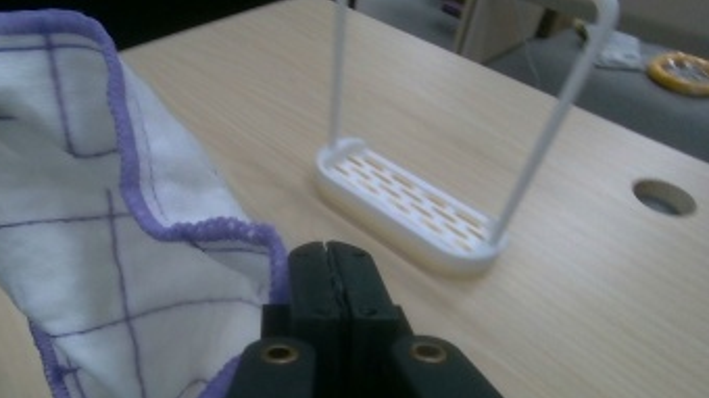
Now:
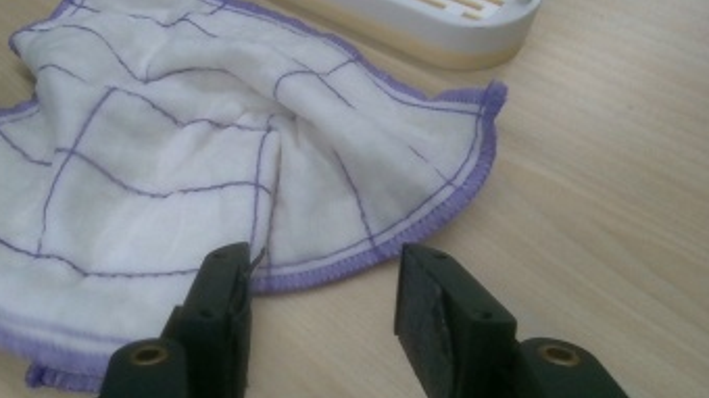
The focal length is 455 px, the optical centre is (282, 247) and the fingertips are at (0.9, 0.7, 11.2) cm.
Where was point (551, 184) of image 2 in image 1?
[506, 371]
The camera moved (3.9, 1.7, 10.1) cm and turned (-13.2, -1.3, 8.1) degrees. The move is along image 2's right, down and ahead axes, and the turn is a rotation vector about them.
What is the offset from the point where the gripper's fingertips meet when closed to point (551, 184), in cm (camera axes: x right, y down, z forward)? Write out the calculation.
Same point in image 1: (506, 371)
Lens distortion: small
Corrected for the turn = (506, 371) rotated by (13.2, 1.3, -8.1) degrees = (520, 232)
Shift in y = 232 − 184 = 48 px
Pixels from centre = 232 − 247 = -15 px
Depth = (focal length × move down − pixels from centre × move ahead) / shift = (455 × 1.7 − (-15) × 10.1) / 48 = (773.5 − (-151.5)) / 48 = 925 / 48 = 19.3 cm
Right of the camera = (x − centre x) × depth / focal length = (551 − 282) × 19.3 / 455 = 11.4 cm
Down from the camera = (y − centre y) × depth / focal length = (184 − 247) × 19.3 / 455 = -2.7 cm
Offset = (right, down, depth) − fingertips = (11.4, -2.7, 19.3) − (0.9, 0.7, 11.2) = (10.5, -3.4, 8.1) cm
Between the fingers? no
